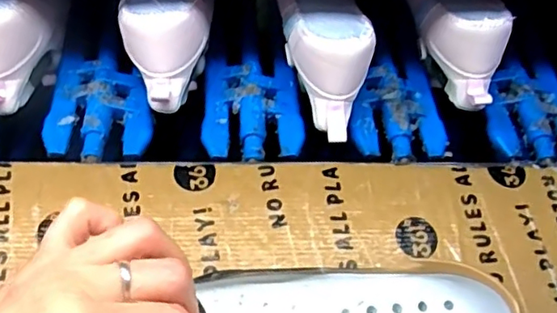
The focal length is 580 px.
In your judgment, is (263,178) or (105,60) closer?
(263,178)

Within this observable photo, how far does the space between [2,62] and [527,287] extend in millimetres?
449

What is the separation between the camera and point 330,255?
1.413 ft

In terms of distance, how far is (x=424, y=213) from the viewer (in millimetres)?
457

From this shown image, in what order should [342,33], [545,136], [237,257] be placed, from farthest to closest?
[545,136]
[342,33]
[237,257]

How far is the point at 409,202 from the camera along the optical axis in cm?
46.0

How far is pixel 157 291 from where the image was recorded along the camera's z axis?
24.1 centimetres

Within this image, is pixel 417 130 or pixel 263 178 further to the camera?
pixel 417 130

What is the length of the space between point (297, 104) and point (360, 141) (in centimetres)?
6.9

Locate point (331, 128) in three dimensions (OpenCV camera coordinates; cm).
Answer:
(4.6, -2.5, 50.0)

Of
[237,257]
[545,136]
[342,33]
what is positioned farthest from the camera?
[545,136]

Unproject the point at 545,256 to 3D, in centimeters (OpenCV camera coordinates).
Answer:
(20.6, 7.7, 44.6)

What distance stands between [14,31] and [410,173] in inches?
13.44

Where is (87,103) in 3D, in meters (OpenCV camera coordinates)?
(-0.172, -0.048, 0.520)

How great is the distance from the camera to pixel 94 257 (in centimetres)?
24.3

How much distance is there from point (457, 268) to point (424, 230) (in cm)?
5.6

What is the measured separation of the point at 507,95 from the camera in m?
0.579

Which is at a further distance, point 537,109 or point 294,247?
point 537,109

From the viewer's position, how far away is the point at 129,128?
1.712 feet

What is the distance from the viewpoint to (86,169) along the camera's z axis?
446mm

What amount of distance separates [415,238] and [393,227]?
0.018 m

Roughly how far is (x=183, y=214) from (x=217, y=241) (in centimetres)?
3.4

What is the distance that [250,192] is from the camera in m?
0.451
